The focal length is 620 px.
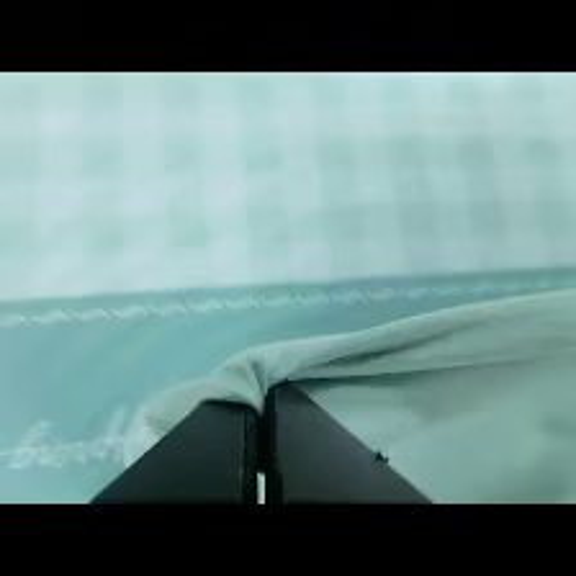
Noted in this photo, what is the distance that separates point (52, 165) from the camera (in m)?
0.574

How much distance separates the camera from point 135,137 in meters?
0.592

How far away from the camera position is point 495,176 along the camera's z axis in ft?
2.088

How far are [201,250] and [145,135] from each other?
0.128 meters

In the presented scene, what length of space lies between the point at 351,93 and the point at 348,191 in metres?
0.108

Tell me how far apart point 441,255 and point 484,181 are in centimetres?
9.7

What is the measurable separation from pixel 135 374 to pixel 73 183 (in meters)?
0.187

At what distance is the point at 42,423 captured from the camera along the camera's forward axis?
52.7 cm

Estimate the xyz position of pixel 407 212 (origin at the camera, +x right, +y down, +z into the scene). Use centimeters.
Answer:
(13.9, -8.5, 61.5)

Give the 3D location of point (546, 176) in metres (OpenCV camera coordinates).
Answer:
(0.290, -0.127, 0.644)

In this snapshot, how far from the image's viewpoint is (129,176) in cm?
58.3

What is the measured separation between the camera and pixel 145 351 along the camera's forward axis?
0.549 metres

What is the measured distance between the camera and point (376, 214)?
610mm

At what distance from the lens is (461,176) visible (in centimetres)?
63.1

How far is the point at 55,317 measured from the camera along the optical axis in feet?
1.790

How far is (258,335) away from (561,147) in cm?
38.5

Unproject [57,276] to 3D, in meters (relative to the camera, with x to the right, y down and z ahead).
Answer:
(-0.188, -0.019, 0.553)

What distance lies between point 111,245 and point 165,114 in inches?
5.64
